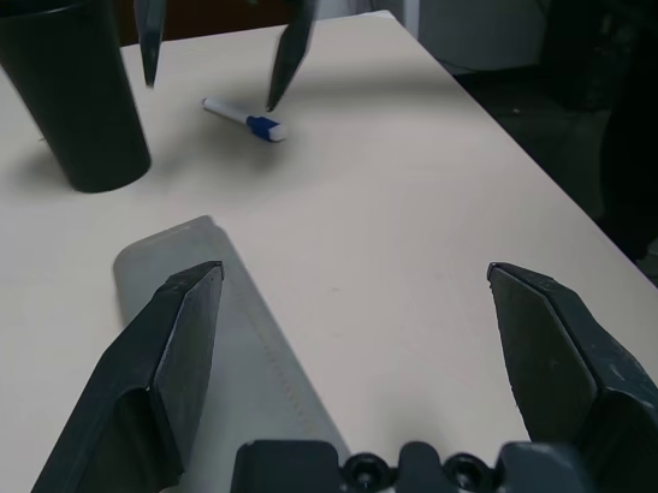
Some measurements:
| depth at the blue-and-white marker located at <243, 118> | 38 cm. |
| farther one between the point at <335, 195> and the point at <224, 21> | The point at <224, 21>. |
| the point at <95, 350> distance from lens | 21 cm. |
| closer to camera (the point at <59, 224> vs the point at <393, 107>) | The point at <59, 224>. |
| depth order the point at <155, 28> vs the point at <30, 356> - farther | The point at <155, 28>. |
